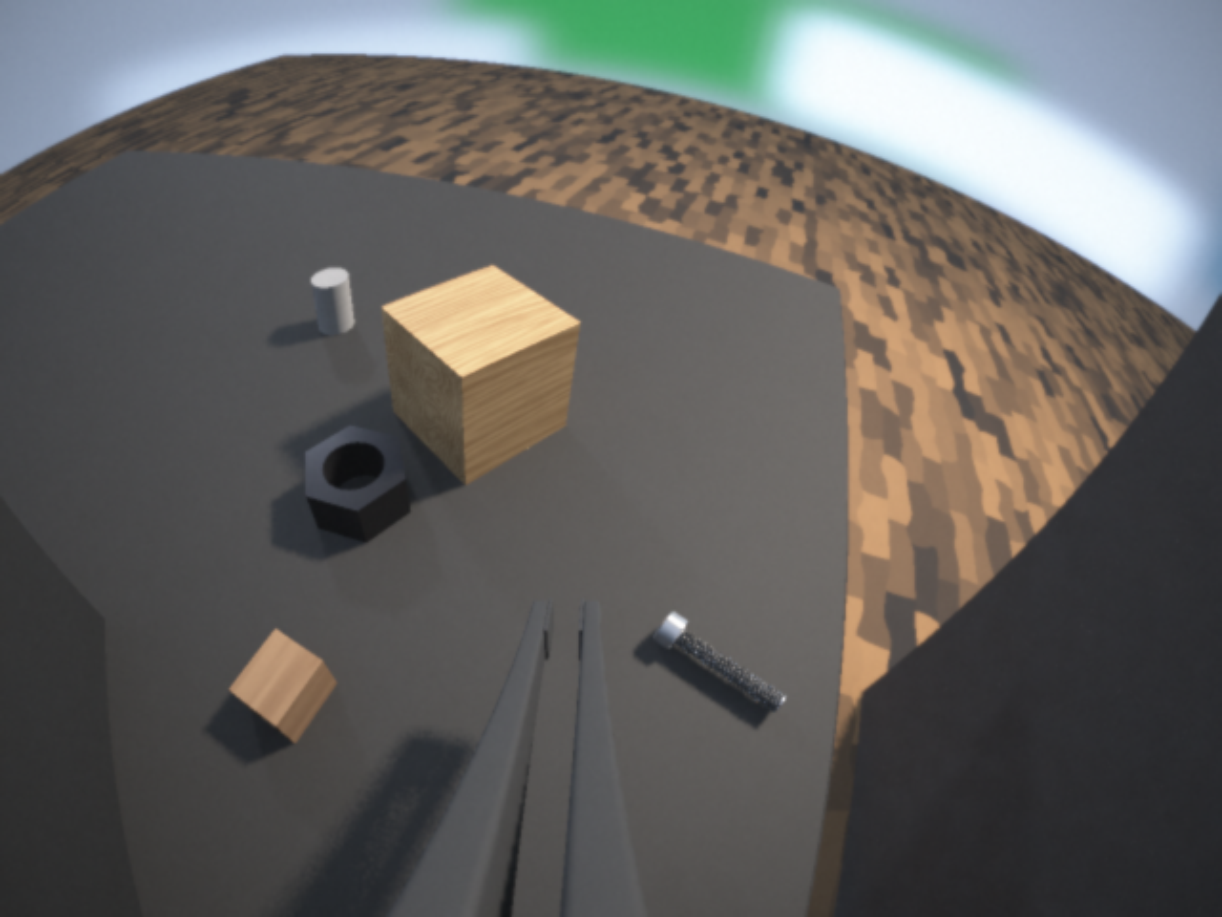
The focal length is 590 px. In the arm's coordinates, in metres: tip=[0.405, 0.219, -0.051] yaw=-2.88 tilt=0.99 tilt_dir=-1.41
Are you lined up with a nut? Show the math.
Nut: pixel (352, 463)
Where the gripper would land if lowered vertically: (555, 673)
Gap right in the picture ≈ -0.088 m
Gap up in the picture ≈ 0.076 m
Picture right, in the arm's axes = (cos(yaw), sin(yaw)) = (cos(-2.88), sin(-2.88)) = (-0.966, -0.259)
Picture up, in the arm's axes = (-sin(yaw), cos(yaw)) = (0.259, -0.966)
Move = gap right × picture right + gap up × picture up = -0.088 × (-0.966, -0.259) + 0.076 × (0.259, -0.966) = (0.105, -0.051) m
New position = tip + move = (0.405, 0.219) + (0.105, -0.051) = (0.510, 0.168) m
Distance to move = √(0.105² + (-0.051)²) = 0.117 m
Lined up (within 0.02 m)? 0.117 ≥ 0.02, so no
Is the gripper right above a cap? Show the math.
Cap: pixel (333, 300)
Where the gripper would land if lowered vertically: (555, 673)
Gap right in the picture ≈ -0.129 m
Gap up in the picture ≈ 0.174 m
Picture right, in the arm's axes = (cos(yaw), sin(yaw)) = (cos(-2.88), sin(-2.88)) = (-0.966, -0.259)
Picture up, in the arm's axes = (-sin(yaw), cos(yaw)) = (0.259, -0.966)
Move = gap right × picture right + gap up × picture up = -0.129 × (-0.966, -0.259) + 0.174 × (0.259, -0.966) = (0.170, -0.135) m
New position = tip + move = (0.405, 0.219) + (0.170, -0.135) = (0.575, 0.084) m
Distance to move = √(0.170² + (-0.135)²) = 0.217 m
Lined up (within 0.02 m)? 0.217 ≥ 0.02, so no
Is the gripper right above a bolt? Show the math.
Bolt: pixel (715, 661)
Where the gripper would land if lowered vertically: (555, 673)
Gap right in the picture ≈ 0.053 m
Gap up in the picture ≈ 0.003 m
Picture right, in the arm's axes = (cos(yaw), sin(yaw)) = (cos(-2.88), sin(-2.88)) = (-0.966, -0.259)
Picture up, in the arm's axes = (-sin(yaw), cos(yaw)) = (0.259, -0.966)
Move = gap right × picture right + gap up × picture up = 0.053 × (-0.966, -0.259) + 0.003 × (0.259, -0.966) = (-0.050, -0.017) m
New position = tip + move = (0.405, 0.219) + (-0.050, -0.017) = (0.355, 0.202) m
Distance to move = √((-0.050)² + (-0.017)²) = 0.053 m
Lined up (within 0.02 m)? 0.053 ≥ 0.02, so no
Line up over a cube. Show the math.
Cube: pixel (480, 369)
Where the gripper would land if lowered vertically: (555, 673)
Gap right in the picture ≈ -0.035 m
Gap up in the picture ≈ 0.084 m
Picture right, in the arm's axes = (cos(yaw), sin(yaw)) = (cos(-2.88), sin(-2.88)) = (-0.966, -0.259)
Picture up, in the arm's axes = (-sin(yaw), cos(yaw)) = (0.259, -0.966)
Move = gap right × picture right + gap up × picture up = -0.035 × (-0.966, -0.259) + 0.084 × (0.259, -0.966) = (0.056, -0.072) m
New position = tip + move = (0.405, 0.219) + (0.056, -0.072) = (0.461, 0.147) m
Distance to move = √(0.056² + (-0.072)²) = 0.091 m
Already lined up (within 0.02 m)? 0.091 ≥ 0.02, so no
